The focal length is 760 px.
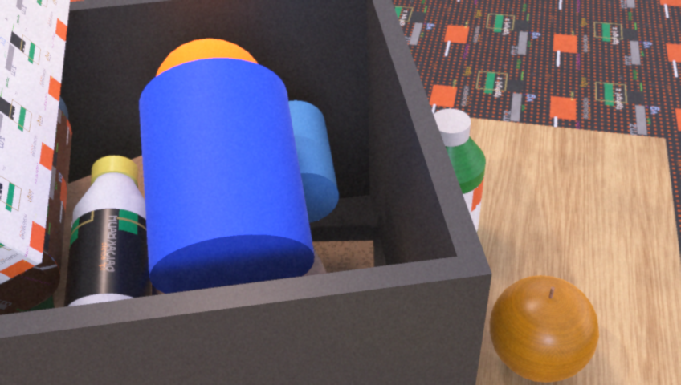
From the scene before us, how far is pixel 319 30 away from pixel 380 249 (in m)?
0.20

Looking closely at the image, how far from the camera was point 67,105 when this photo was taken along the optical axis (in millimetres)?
596

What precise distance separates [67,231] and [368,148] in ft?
0.87

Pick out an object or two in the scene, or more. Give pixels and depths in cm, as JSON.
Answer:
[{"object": "bottle", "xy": [108, 237], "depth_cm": 44.4}]

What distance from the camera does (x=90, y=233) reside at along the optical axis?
1.467 feet

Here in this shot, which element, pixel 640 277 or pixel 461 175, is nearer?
pixel 461 175

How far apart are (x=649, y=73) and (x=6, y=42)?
2.19 meters

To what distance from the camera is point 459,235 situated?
1.211 feet

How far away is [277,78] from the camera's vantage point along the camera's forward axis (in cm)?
44.5

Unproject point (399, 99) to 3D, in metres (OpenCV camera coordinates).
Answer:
(0.037, -0.057, 0.472)

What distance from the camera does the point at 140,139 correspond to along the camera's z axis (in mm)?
628

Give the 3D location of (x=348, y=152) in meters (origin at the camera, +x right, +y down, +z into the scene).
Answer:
(0.007, -0.035, 0.668)

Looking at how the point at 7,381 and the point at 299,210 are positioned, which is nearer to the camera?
the point at 7,381

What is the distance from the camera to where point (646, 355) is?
57.2cm

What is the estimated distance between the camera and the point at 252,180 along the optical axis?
0.39 meters

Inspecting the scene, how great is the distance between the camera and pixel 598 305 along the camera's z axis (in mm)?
607

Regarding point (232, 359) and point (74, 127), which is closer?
point (232, 359)

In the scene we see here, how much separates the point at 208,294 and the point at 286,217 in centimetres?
6.4
